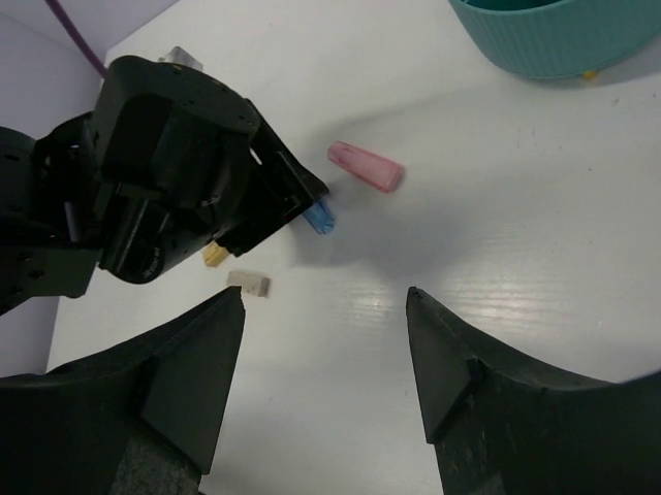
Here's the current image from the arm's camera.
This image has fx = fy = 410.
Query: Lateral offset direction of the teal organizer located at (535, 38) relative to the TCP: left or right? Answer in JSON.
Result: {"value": "right"}
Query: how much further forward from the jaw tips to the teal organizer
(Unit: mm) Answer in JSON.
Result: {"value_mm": 163}
